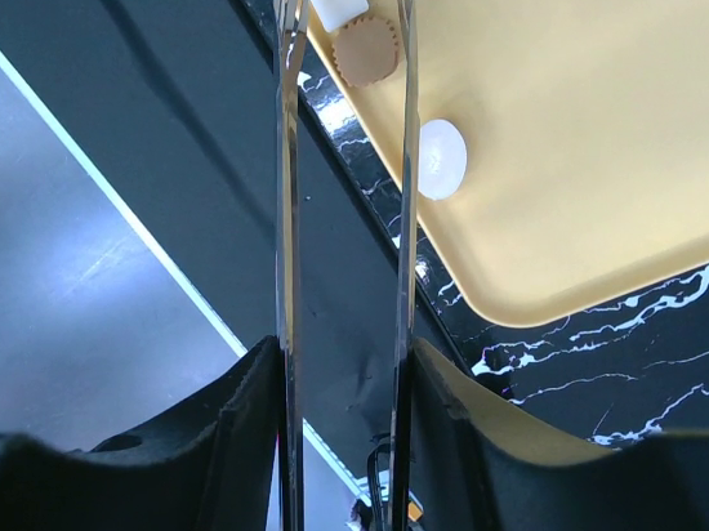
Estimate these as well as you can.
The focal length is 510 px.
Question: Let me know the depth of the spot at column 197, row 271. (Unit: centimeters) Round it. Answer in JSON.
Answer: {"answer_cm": 31}

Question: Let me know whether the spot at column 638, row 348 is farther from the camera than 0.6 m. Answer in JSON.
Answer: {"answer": false}

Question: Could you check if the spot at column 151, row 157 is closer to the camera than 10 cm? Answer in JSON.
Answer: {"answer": false}

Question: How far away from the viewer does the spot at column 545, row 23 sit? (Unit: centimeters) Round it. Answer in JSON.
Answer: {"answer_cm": 22}

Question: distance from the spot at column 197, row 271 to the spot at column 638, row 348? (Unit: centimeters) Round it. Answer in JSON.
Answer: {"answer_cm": 27}

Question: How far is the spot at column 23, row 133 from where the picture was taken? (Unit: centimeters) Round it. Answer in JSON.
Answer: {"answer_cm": 28}

